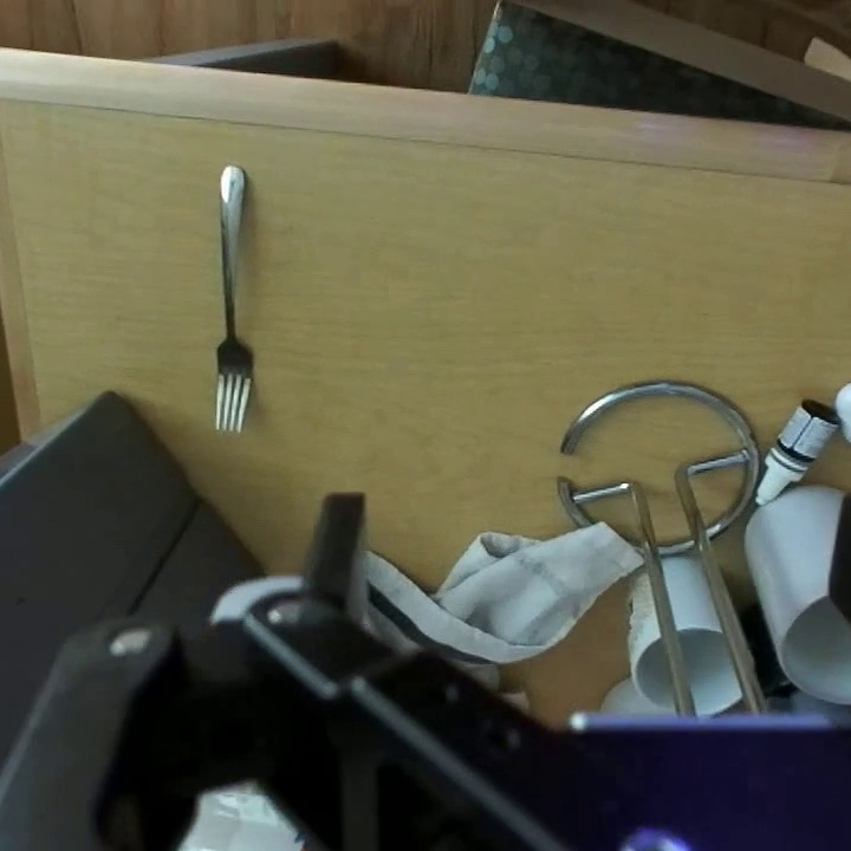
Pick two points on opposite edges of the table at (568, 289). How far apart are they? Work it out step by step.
Real span ≈ 29.5 cm
Edge pixels: (544, 535), (587, 109)
Apparent span = √((587 - 544)² + (535 - 109)²) = 428 px
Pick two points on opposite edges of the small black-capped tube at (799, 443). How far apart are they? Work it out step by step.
Real span ≈ 8.1 cm
Edge pixels: (758, 504), (825, 407)
Apparent span = √((825 - 758)² + (504 - 407)²) = 118 px
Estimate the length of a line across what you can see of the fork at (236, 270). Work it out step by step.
Real span ≈ 18.5 cm
Edge pixels: (234, 433), (238, 167)
Apparent span = √((238 - 234)² + (433 - 167)²) = 266 px
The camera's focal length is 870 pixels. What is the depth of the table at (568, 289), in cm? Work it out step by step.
Depth = focal length · real span / apparent span = 870 · 29.5 / 428 = 60.0 cm
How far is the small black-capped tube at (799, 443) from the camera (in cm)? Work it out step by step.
Depth = focal length · real span / apparent span = 870 · 8.1 / 118 = 59.7 cm
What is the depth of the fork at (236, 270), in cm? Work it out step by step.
Depth = focal length · real span / apparent span = 870 · 18.5 / 266 = 60.5 cm
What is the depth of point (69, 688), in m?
0.099
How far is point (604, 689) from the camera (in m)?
0.671
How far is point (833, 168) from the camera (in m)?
0.498
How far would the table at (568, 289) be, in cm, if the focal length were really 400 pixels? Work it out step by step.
Depth = focal length · real span / apparent span = 400 · 29.5 / 428 = 27.6 cm
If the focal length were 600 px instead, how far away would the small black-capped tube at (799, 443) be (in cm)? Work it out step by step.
Depth = focal length · real span / apparent span = 600 · 8.1 / 118 = 41.2 cm
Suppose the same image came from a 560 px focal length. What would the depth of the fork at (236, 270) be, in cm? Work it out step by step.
Depth = focal length · real span / apparent span = 560 · 18.5 / 266 = 38.9 cm
